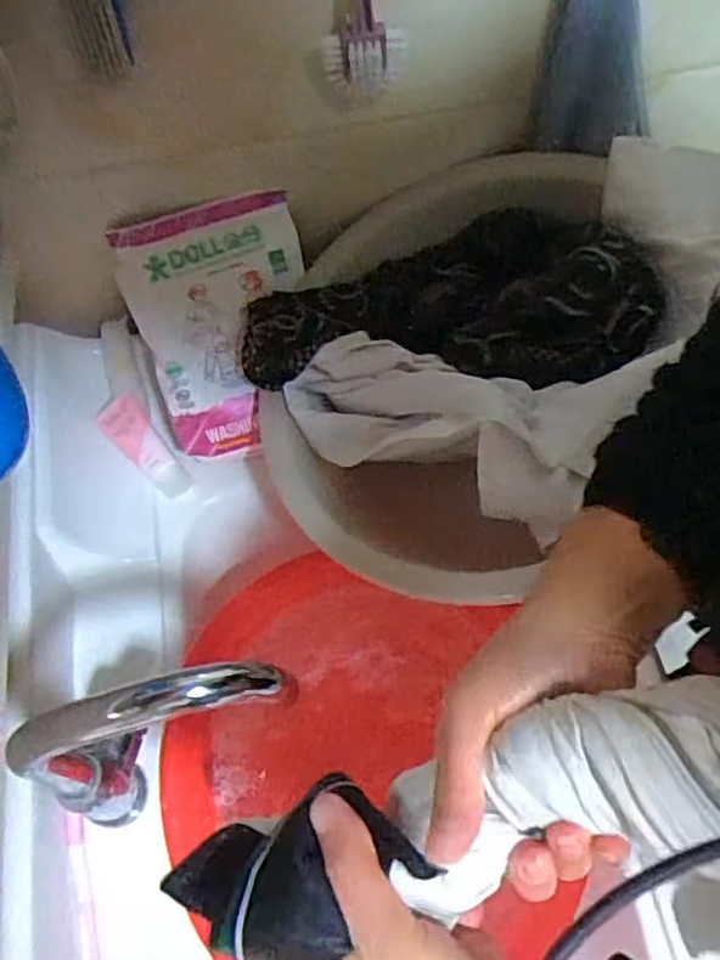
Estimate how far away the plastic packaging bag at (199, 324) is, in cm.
63.1
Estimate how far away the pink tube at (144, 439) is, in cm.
67.3
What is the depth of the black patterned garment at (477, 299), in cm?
58.8
